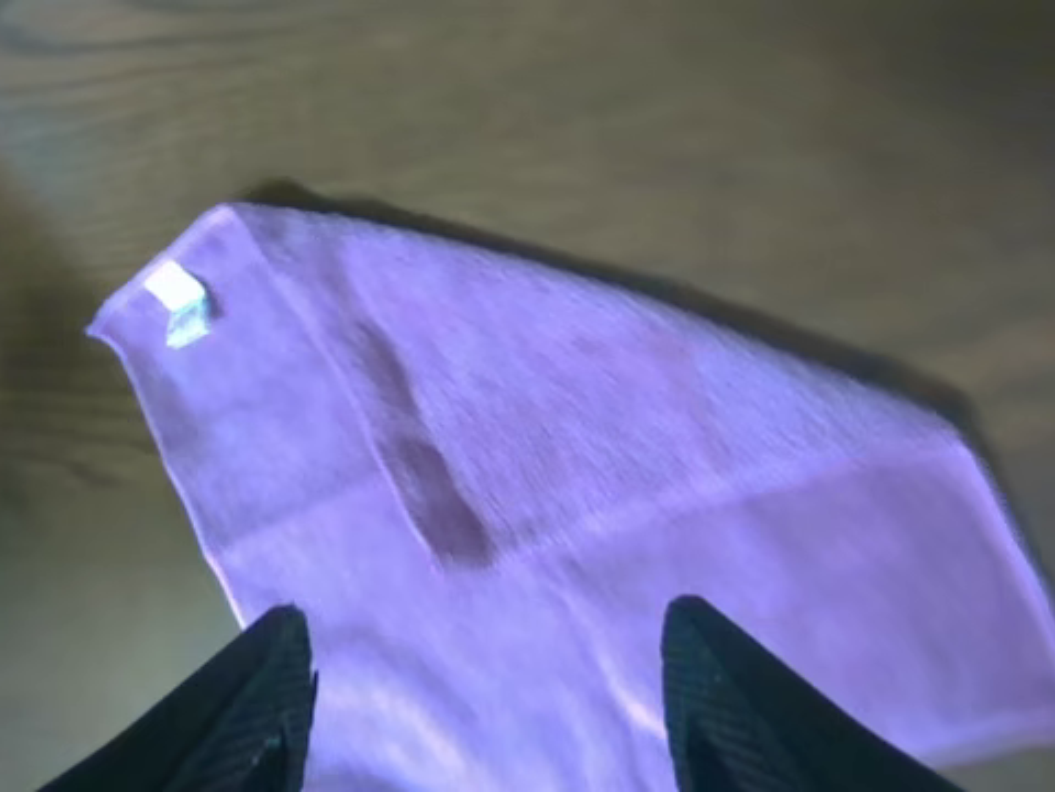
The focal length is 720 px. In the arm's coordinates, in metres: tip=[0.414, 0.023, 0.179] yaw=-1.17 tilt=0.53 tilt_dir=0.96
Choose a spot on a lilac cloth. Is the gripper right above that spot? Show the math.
Lilac cloth: at (491, 454)
Spot straight below the gripper: (619, 492)
Gap right in the picture ≈ -0.049 m
Gap up in the picture ≈ 0.012 m
Picture right, in the arm's axes = (cos(yaw), sin(yaw)) = (cos(-1.17), sin(-1.17)) = (0.390, -0.921)
Picture up, in the arm's axes = (-sin(yaw), cos(yaw)) = (0.921, 0.390)
Move = gap right × picture right + gap up × picture up = -0.049 × (0.390, -0.921) + 0.012 × (0.921, 0.390) = (-0.008, 0.050) m
New position = tip + move = (0.414, 0.023) + (-0.008, 0.050) = (0.406, 0.073) m
Length of the move = √((-0.008)² + 0.050²) = 0.051 m
Lined up (within 0.02 m)? 0.051 ≥ 0.02, so no
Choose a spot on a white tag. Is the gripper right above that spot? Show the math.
White tag: at (174, 287)
Spot straight below the gripper: (619, 492)
Gap right in the picture ≈ -0.196 m
Gap up in the picture ≈ 0.084 m
Picture right, in the arm's axes = (cos(yaw), sin(yaw)) = (cos(-1.17), sin(-1.17)) = (0.390, -0.921)
Picture up, in the arm's axes = (-sin(yaw), cos(yaw)) = (0.921, 0.390)
Move = gap right × picture right + gap up × picture up = -0.196 × (0.390, -0.921) + 0.084 × (0.921, 0.390) = (0.001, 0.213) m
New position = tip + move = (0.414, 0.023) + (0.001, 0.213) = (0.415, 0.236) m
Length of the move = √(0.001² + 0.213²) = 0.213 m
Lined up (within 0.02 m)? 0.213 ≥ 0.02, so no
